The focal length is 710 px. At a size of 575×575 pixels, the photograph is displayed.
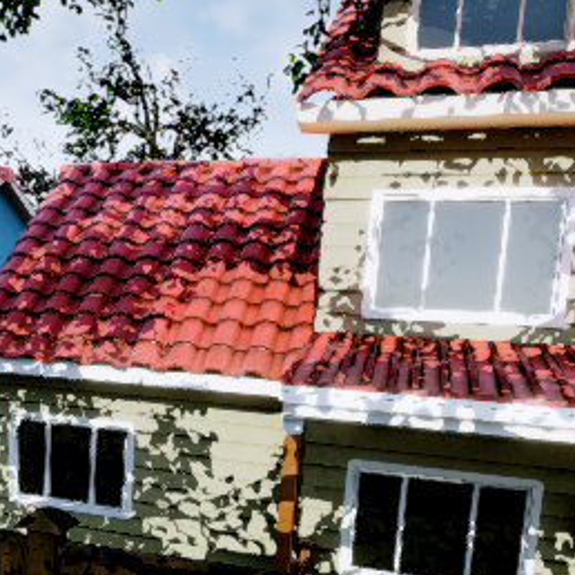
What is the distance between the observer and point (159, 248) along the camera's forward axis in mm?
10925

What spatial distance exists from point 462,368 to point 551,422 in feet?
3.69

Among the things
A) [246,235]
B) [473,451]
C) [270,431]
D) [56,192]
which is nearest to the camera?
[473,451]

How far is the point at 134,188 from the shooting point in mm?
12463

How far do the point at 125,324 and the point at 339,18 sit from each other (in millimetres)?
4797

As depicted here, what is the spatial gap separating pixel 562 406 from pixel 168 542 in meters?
5.71

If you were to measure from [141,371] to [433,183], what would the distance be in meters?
4.09

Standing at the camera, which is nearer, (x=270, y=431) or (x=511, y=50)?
(x=511, y=50)

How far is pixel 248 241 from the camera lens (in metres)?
10.9

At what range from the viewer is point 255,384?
8881 mm

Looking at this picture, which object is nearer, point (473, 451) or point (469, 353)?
point (469, 353)

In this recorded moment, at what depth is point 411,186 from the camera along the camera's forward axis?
8.32 meters

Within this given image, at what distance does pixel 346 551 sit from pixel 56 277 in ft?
19.4

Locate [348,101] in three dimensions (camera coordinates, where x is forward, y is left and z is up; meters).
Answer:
(7.99, -0.54, 1.83)

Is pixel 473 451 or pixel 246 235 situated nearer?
pixel 473 451

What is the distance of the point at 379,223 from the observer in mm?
8371

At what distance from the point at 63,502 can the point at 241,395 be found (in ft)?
10.4

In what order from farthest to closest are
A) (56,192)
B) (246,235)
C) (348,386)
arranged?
1. (56,192)
2. (246,235)
3. (348,386)

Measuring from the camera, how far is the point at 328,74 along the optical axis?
27.3ft

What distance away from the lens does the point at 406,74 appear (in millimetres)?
8263

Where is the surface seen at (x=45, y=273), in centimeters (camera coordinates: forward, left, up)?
(1072, 375, 22)

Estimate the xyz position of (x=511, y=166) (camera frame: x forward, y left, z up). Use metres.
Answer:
(8.17, -2.20, 1.15)

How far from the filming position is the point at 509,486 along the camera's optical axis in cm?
796
